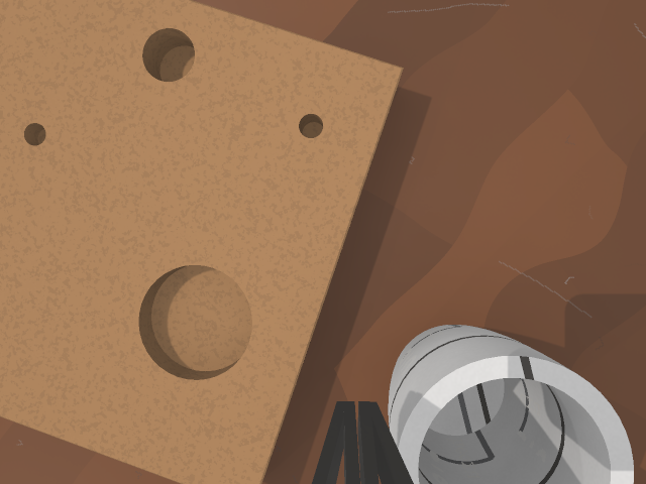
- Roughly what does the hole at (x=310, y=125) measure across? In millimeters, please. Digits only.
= 7
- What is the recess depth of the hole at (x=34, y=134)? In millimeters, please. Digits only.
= 6
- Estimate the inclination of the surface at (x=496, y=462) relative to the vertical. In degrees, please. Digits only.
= 6
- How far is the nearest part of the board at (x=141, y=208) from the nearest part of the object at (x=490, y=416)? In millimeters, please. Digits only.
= 26
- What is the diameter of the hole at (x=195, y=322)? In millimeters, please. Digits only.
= 34
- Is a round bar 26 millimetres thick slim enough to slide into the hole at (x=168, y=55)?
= No
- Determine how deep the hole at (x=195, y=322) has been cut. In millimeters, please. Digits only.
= 9
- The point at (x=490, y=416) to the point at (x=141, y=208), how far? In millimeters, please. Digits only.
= 124
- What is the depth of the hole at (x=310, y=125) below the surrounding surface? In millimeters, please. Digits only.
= 10
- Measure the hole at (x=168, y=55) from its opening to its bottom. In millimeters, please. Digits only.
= 13
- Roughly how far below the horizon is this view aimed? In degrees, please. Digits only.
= 87
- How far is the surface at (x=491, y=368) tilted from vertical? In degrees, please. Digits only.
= 90
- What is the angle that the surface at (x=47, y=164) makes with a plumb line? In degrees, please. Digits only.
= 90
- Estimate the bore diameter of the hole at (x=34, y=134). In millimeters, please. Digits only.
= 7
